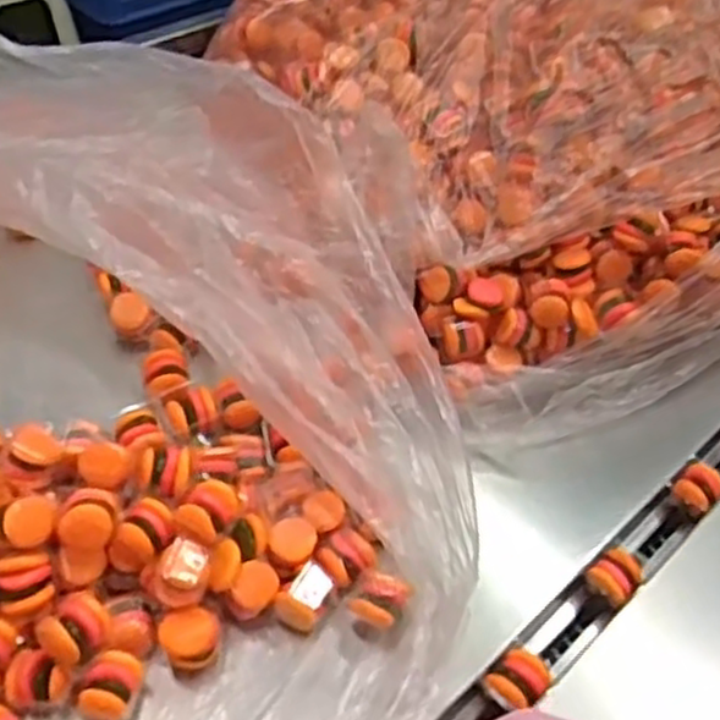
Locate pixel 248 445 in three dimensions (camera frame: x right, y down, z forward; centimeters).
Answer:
(-7.5, 5.8, 60.6)

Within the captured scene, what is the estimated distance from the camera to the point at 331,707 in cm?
50.4

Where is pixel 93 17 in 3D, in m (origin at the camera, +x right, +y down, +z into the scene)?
(-0.643, -0.829, 2.144)

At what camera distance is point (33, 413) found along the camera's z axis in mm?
632

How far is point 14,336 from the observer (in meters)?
0.680

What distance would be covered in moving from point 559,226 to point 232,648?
1.238 feet

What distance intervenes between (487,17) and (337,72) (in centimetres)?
13.9

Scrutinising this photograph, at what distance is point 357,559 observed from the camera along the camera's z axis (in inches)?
21.62

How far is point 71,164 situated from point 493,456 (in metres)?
0.355

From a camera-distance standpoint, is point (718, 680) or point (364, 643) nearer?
point (364, 643)

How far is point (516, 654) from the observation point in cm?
52.4

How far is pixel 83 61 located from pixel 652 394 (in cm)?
49.5

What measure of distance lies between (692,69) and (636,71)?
0.045 meters

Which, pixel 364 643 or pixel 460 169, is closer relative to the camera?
pixel 364 643

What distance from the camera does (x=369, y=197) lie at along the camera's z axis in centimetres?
66.7

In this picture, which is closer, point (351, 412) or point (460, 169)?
point (351, 412)

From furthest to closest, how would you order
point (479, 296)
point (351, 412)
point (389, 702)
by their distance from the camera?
point (479, 296) > point (351, 412) > point (389, 702)

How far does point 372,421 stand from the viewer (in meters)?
0.568

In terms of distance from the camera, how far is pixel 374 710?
1.609ft

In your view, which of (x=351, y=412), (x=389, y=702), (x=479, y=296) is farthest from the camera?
(x=479, y=296)

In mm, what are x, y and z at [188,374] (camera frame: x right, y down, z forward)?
(-122, 10, 641)

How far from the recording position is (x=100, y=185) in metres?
0.582

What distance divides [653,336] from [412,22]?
13.47 inches
